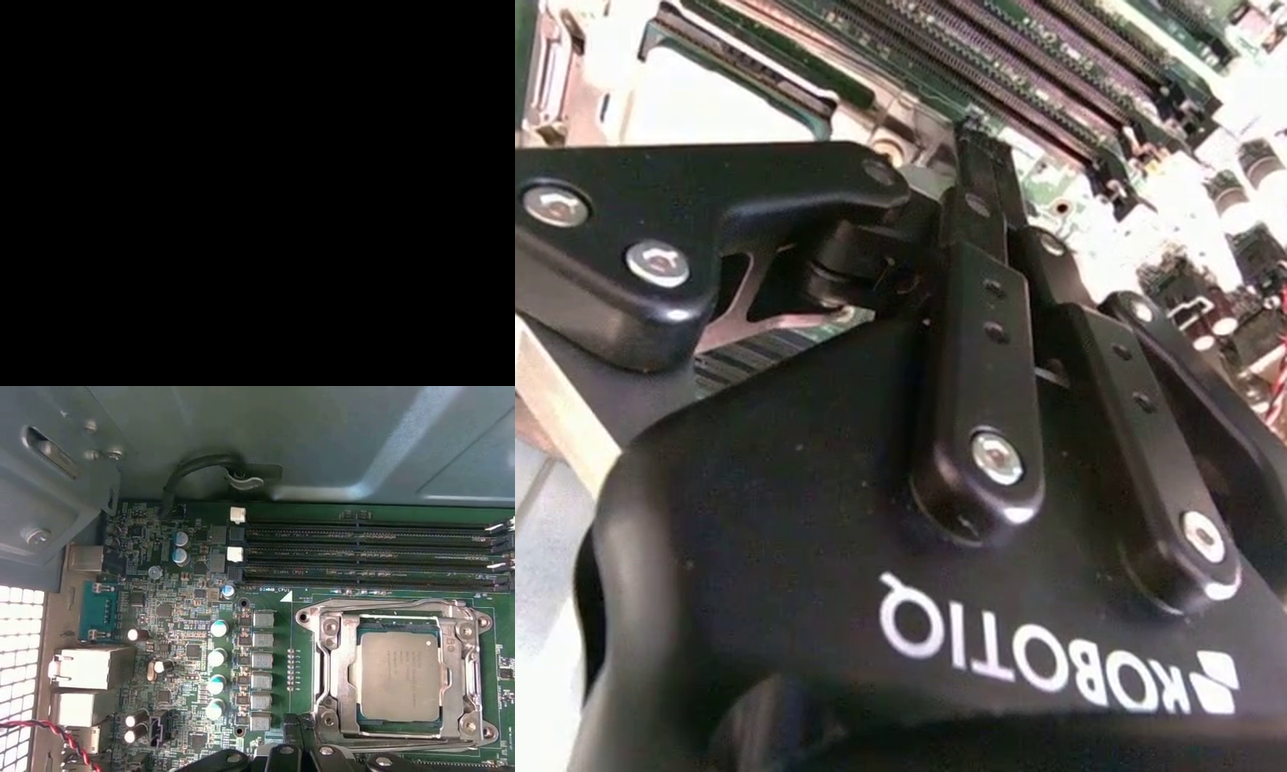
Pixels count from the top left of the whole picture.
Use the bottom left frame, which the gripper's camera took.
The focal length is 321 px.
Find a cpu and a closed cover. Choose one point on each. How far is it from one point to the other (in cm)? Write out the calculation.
Cpu: at (400, 675), depth ≈ 15.7 cm
Closed cover: at (343, 660), depth ≈ 16.0 cm
Gap across the image ≈ 2.8 cm
Depth gap = 16.0 − 15.7 = 0.3 cm
Straight-line distance = √(gap across the image² + depth gap²) = √(2.8² + 0.3²) = 2.8 cm
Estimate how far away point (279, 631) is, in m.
0.169
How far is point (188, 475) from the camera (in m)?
0.155
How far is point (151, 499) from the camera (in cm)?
18.1
